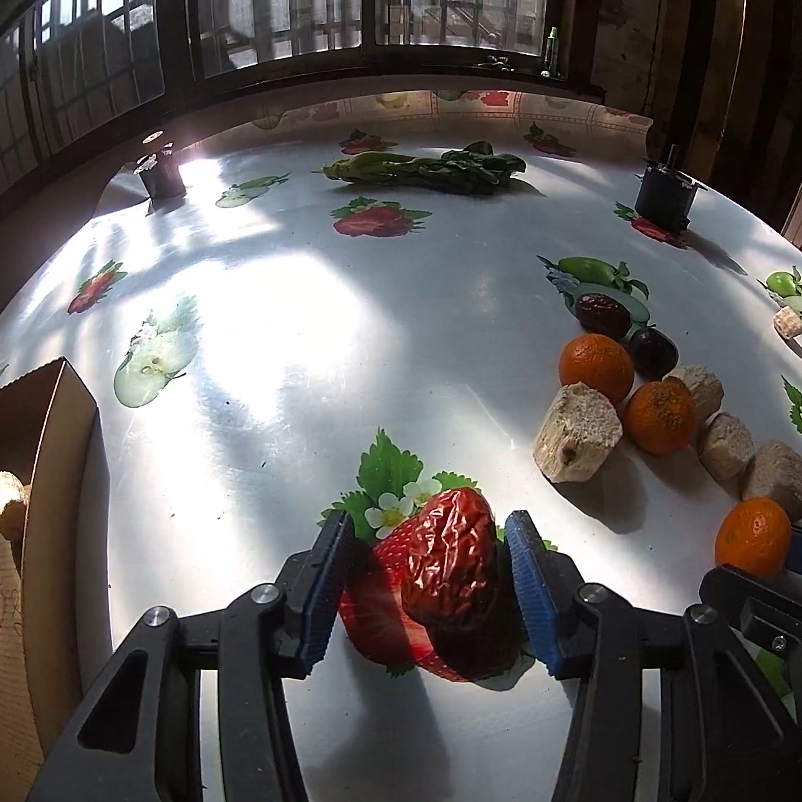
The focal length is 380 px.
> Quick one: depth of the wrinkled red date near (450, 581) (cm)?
About 9 cm
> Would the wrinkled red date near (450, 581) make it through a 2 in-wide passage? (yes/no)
Yes
